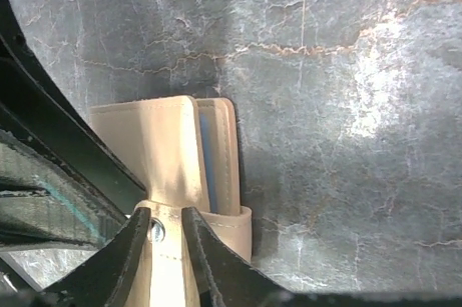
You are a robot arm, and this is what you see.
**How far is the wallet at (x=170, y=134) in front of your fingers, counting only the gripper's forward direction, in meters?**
0.028

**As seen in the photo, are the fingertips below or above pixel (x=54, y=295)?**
above

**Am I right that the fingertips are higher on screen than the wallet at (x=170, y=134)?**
no

